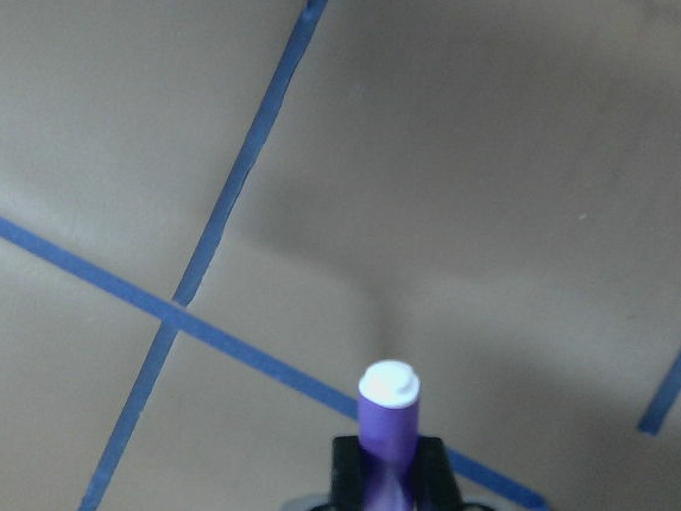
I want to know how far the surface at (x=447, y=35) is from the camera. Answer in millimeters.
289mm
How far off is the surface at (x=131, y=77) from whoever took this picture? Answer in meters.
0.309m
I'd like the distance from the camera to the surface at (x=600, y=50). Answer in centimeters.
27.9cm
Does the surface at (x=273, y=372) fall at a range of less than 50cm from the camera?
yes
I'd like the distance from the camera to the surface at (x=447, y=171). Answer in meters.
0.289m
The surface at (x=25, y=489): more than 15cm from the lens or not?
yes
